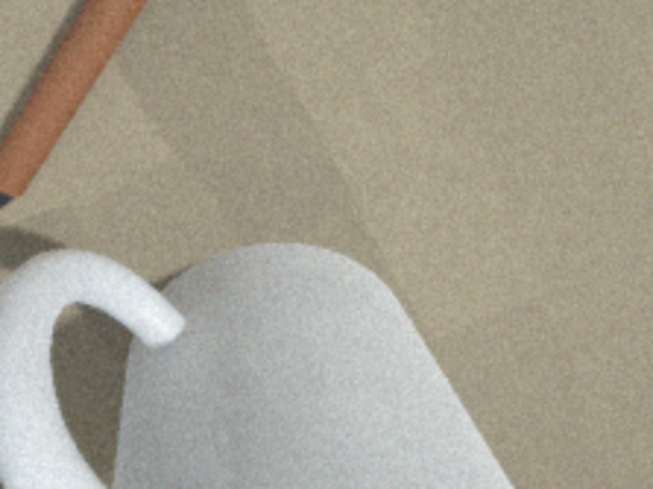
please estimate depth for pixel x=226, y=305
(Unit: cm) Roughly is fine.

roughly 13cm

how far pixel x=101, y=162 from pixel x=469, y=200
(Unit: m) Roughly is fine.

roughly 0.08m

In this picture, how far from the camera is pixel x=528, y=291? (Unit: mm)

roughly 179mm

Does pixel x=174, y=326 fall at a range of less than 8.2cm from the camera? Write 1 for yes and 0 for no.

0

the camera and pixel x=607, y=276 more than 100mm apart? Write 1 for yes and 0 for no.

1

